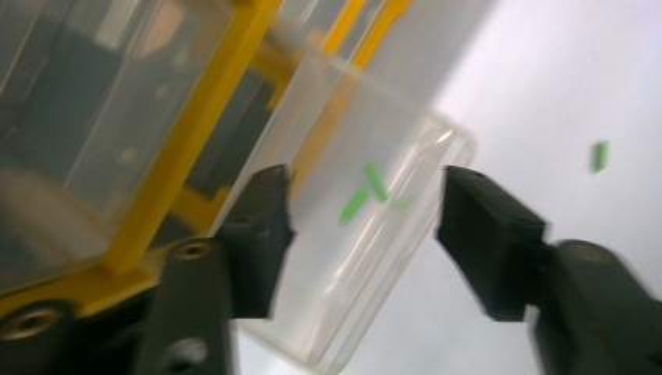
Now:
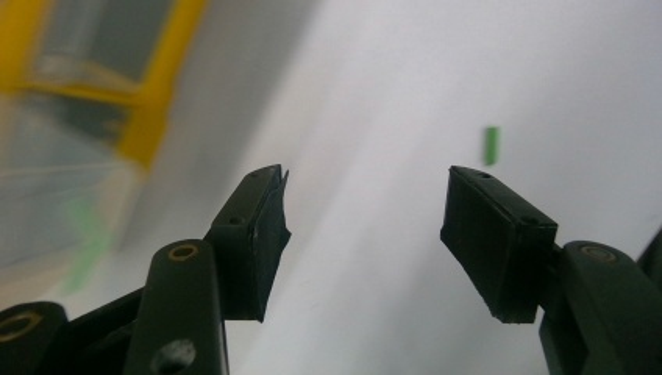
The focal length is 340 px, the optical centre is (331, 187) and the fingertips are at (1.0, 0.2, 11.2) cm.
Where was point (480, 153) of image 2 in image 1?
[590, 161]
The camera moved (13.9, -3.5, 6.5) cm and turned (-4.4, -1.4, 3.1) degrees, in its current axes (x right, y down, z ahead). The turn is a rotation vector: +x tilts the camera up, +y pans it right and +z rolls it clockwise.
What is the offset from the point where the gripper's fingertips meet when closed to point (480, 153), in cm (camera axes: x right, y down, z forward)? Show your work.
Same point in image 1: (590, 161)
Lens distortion: small
Without the rotation = (590, 161) rotated by (4.4, 1.4, -3.1) degrees = (604, 119)
Disparity in x = 604 - 480 = 124 px
Pixels from centre = 604 - 331 = 273 px
Depth = (focal length * move right - pixels from centre * move ahead) / disparity = (340 * 13.9 - 273 * 6.5) / 124 = (4726 - 1774.5) / 124 = 2951.5 / 124 = 23.8 cm
Right of the camera = (x - centre x) * depth / focal length = (480 - 331) * 23.8 / 340 = 10.4 cm
Down from the camera = (y - centre y) * depth / focal length = (153 - 187) * 23.8 / 340 = -2.4 cm
From the fingertips = (right, down, depth) - fingertips = (10.4, -2.4, 23.8) - (1.0, 0.2, 11.2) = (9.4, -2.6, 12.6) cm
Between the fingers? no
